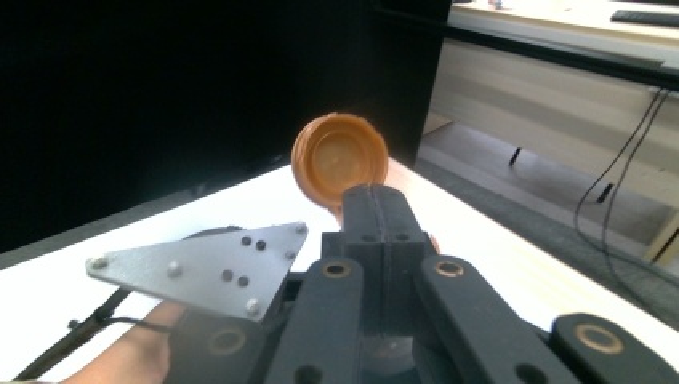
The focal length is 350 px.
Pick the nearer of the orange cap located at (340, 160) and the surface at (152, 354).
Answer:
orange cap located at (340, 160)
how far between the orange cap located at (340, 160) and the surface at (164, 237)
I need it in metres. A rough figure will do.
Answer:
0.39
The surface at (164, 237) or the surface at (279, 170), farther from camera?
Answer:
surface at (279, 170)
The surface at (381, 111) and the surface at (172, 200): which is further from the camera?
Answer:
surface at (381, 111)
What's the distance to the surface at (196, 135) from the camera position? I need it in metres. A rough figure will do.
Answer:
0.95
Tell me the distance from the viewpoint to the surface at (447, 306). I need it in metres. A rough figure will do.
Answer:
0.06
How far from the surface at (152, 354) is the surface at (172, 200)? I need it in metres. A rough figure will do.
Answer:
0.99
